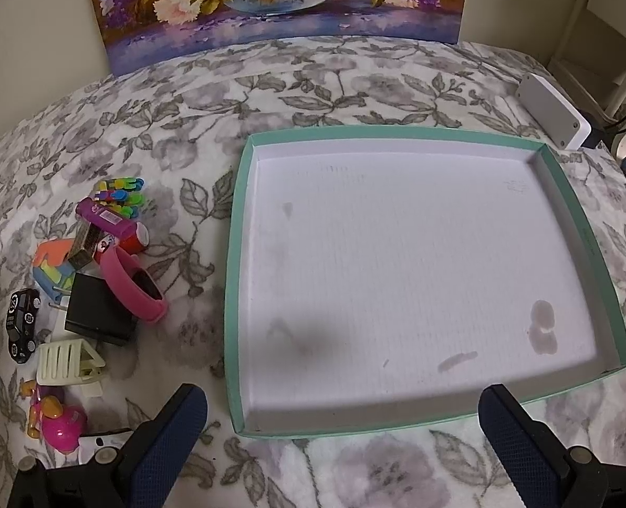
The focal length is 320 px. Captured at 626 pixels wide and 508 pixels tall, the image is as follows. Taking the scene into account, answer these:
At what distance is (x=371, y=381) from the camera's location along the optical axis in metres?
0.184

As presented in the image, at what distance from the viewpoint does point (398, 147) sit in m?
0.271

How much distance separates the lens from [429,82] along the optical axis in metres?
0.341

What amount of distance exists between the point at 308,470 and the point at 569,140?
416mm

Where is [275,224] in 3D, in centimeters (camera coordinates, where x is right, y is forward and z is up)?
(-2.8, 24.3, 2.2)

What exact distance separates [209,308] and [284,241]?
7.3cm

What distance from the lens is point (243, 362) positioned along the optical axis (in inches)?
7.58

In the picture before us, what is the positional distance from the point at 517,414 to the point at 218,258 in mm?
214

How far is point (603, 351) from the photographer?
0.172 metres

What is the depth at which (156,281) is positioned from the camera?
0.230 m

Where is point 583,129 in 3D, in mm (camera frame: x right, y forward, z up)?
(299, 252, 157)

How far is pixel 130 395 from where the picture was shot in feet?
0.615

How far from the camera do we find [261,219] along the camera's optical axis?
0.810 feet

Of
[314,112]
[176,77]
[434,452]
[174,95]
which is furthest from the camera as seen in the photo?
[176,77]

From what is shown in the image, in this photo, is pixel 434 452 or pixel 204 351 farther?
pixel 204 351

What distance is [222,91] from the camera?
0.338 m

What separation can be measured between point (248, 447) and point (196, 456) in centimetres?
3.7

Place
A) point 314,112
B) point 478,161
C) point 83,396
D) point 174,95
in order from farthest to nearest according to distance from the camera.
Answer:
1. point 174,95
2. point 314,112
3. point 478,161
4. point 83,396

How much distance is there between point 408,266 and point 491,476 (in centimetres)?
15.8

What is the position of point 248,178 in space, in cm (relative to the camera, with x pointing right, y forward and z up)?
(-5.0, 24.3, 5.9)

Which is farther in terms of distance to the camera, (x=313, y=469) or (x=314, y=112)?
(x=314, y=112)

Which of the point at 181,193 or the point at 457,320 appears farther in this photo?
the point at 181,193

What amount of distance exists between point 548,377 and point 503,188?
0.169 metres
